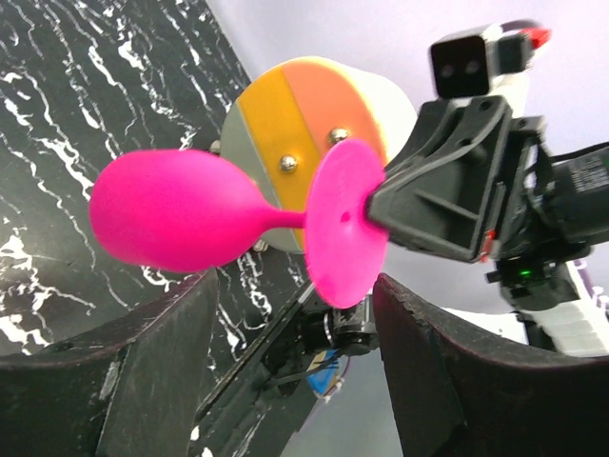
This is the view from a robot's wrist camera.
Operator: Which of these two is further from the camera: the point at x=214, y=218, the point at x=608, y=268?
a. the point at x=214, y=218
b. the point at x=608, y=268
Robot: b.
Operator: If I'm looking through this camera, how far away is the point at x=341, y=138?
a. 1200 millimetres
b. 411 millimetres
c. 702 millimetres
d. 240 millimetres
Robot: b.
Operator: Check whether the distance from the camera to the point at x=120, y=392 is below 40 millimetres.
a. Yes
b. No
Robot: b.
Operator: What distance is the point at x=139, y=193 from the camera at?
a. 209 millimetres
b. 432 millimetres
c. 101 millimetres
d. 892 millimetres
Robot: a.
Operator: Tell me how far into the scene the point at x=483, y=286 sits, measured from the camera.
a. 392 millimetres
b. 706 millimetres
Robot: b.
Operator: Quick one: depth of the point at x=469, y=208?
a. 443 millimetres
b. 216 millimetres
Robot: b.
